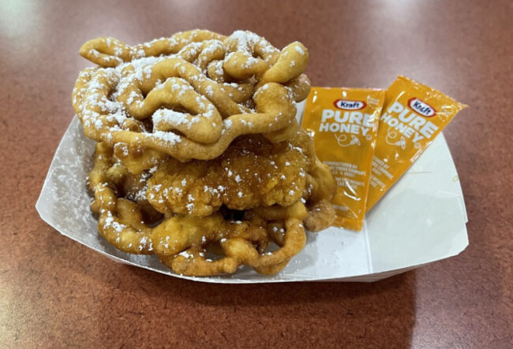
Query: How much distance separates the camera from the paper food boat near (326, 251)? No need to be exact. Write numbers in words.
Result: Thirty-one centimetres.
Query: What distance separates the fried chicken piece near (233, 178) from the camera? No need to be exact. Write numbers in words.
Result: Twenty-seven centimetres.
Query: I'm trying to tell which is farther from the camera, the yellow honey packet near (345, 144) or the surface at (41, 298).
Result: The yellow honey packet near (345, 144).
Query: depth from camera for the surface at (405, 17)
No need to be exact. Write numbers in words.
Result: Forty-seven centimetres.
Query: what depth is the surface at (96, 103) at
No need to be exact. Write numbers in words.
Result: Twenty-six centimetres.
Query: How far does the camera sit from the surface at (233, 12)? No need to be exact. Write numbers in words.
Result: Forty-seven centimetres.
